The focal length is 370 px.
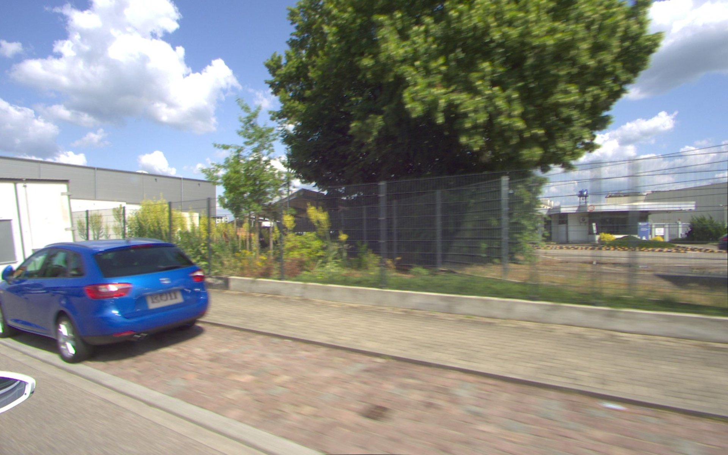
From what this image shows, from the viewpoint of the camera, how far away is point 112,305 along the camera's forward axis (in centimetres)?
438

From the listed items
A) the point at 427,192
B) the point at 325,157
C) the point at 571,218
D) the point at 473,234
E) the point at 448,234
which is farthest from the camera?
the point at 571,218

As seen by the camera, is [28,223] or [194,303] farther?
[28,223]

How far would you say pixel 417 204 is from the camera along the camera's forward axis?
11670mm

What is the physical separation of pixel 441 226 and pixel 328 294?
5.32 metres

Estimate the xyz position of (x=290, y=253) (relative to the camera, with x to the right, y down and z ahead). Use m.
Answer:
(-2.16, 0.54, 10.83)

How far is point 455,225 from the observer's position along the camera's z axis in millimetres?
11353

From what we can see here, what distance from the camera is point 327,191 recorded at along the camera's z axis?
22075 millimetres

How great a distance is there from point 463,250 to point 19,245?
10.5 metres

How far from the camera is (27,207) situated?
810cm

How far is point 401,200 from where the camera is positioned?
1487 cm

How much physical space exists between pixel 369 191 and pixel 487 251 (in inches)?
272

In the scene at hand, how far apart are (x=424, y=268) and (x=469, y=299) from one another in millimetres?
5208

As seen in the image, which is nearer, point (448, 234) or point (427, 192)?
point (448, 234)

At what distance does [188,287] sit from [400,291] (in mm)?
3340

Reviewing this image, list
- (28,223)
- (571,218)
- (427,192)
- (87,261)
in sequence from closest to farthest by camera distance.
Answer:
(87,261) < (28,223) < (427,192) < (571,218)

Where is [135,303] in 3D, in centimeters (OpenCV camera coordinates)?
(-279, 81, 454)

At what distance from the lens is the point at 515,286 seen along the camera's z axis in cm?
661

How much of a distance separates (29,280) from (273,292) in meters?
3.96

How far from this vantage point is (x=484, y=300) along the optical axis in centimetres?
568

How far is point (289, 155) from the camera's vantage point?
72.6 ft

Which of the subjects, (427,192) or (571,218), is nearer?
(427,192)

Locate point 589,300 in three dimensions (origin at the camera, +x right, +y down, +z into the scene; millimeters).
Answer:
(3408, 964, 5639)
